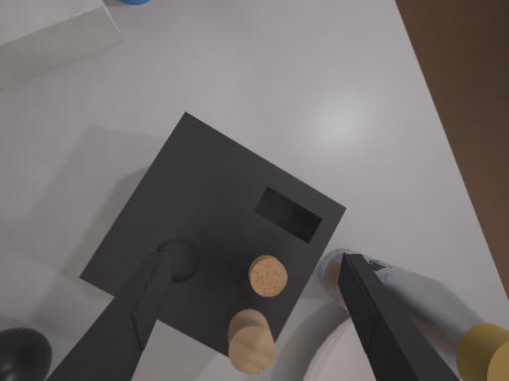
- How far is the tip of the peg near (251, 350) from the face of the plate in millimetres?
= 23
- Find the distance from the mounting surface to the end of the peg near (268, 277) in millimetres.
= 11
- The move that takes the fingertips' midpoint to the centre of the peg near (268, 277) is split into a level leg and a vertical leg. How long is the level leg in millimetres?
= 22
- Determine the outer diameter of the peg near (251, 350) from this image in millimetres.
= 25
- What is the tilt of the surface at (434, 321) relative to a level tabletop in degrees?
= 69
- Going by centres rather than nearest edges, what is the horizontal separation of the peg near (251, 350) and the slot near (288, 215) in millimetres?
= 76
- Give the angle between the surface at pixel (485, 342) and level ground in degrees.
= 90
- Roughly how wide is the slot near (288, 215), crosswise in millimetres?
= 19
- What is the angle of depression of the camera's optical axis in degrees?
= 83
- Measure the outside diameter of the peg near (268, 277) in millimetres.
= 22
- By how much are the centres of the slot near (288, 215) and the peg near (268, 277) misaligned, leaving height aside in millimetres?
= 40
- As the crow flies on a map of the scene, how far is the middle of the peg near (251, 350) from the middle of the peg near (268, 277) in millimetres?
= 36
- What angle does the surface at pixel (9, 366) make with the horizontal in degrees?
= 50
